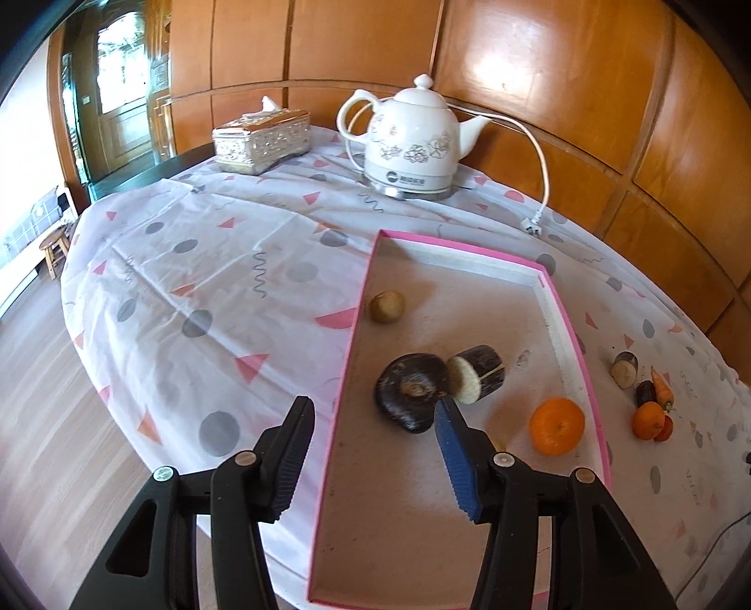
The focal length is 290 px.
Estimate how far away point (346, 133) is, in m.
0.386
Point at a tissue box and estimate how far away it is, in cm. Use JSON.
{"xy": [263, 139], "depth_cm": 39.8}
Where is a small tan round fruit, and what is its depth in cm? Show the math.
Location: (387, 306)
Edge pixels: (368, 307), (405, 307)
Size in the image = 405 - 368 = 37 px
Actual size: about 2.9 cm
Depth = focal length * actual size / size in the image = 290 * 2.9 / 37 = 22.7 cm
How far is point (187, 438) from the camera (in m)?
0.156
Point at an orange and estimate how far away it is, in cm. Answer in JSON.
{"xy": [557, 426], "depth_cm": 15.1}
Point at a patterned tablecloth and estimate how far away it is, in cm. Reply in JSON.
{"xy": [197, 263], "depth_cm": 26.4}
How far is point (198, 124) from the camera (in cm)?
72.7
